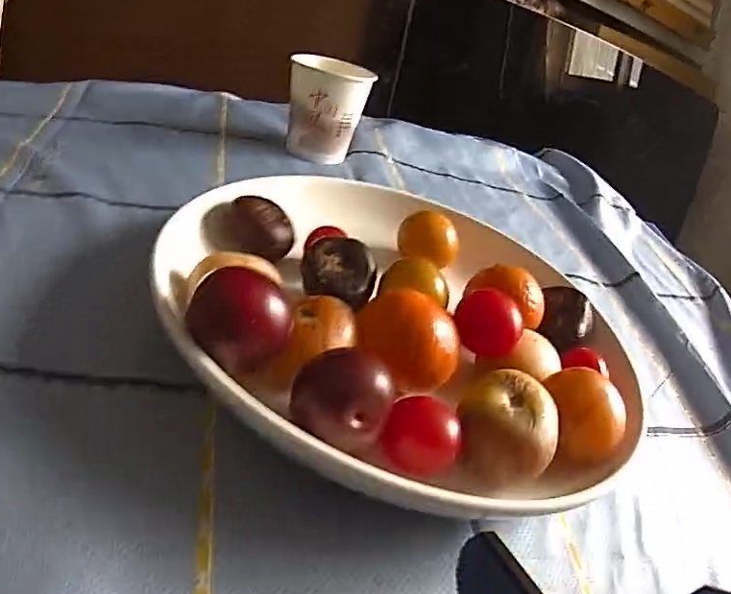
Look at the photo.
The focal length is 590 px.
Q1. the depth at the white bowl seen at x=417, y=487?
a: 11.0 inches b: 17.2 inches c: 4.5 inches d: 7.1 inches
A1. d

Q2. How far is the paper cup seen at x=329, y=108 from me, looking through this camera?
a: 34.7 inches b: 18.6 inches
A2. b

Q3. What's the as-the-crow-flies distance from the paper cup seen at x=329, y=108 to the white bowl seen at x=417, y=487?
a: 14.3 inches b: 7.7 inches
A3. a

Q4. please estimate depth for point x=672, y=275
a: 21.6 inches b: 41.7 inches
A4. a

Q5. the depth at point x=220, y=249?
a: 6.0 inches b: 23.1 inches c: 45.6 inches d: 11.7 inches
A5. d

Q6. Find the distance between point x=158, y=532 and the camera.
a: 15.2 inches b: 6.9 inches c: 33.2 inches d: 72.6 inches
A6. b

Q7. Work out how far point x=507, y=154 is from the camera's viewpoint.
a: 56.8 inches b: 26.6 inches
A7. b

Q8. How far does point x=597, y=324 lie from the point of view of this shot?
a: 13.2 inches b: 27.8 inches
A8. a

